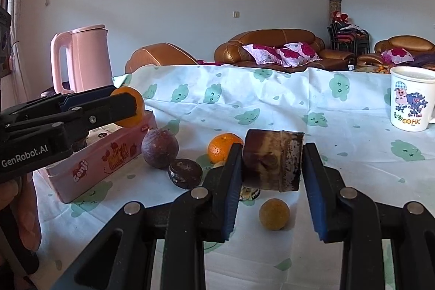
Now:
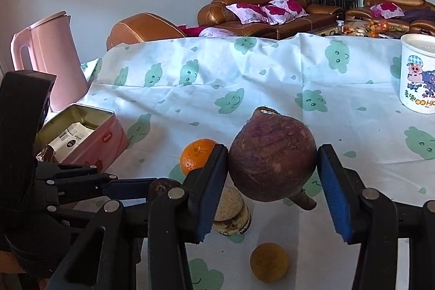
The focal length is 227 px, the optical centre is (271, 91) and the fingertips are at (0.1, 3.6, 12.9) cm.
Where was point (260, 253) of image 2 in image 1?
[268, 205]
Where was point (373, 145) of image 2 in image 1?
[362, 150]
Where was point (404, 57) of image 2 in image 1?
[393, 84]
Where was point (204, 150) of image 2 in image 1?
[229, 139]
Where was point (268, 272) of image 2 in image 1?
[273, 221]
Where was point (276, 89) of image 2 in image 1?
[287, 111]
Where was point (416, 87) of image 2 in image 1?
[402, 109]
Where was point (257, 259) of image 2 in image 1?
[265, 211]
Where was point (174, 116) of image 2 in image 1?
[200, 123]
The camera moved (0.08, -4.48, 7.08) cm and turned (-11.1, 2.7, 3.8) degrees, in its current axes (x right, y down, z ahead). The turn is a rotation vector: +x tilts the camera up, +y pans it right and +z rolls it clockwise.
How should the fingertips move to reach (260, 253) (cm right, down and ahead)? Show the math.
Same point in image 1: (268, 205)
Lens distortion: too large to triangulate
Depth by eye ≈ 12.2 cm
Right of the camera ≈ -0.7 cm
Down from the camera ≈ 10.7 cm
Offset = (right, down, depth) - fingertips = (-0.7, 10.7, 12.2) - (0.1, 3.6, 12.9) = (-0.8, 7.1, -0.7) cm
Would closing now pinch that exact spot? no
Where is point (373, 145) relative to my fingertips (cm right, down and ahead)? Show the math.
Same point in image 1: (362, 150)
Lens distortion: large, but it mostly cancels out here
Without the rotation = (362, 150) rotated by (11.1, -2.7, -3.8) degrees = (350, 99)
Shift in y = 99 - 145 = -46 px
Pixels from centre = 99 - 91 = 8 px
Depth = (focal length × move down - pixels from centre × move ahead) / shift = (227 × (-4.48) - 8 × 7.08) / (-46) = (-1016.96 - 56.64) / (-46) = -1073.6 / (-46) = 23.3 cm
Right of the camera ≈ 11.5 cm
Down from the camera ≈ 6.0 cm
Offset = (right, down, depth) - fingertips = (11.5, 6.0, 23.3) - (0.1, 3.6, 12.9) = (11.4, 2.4, 10.4) cm
Would closing now pinch that exact spot? no
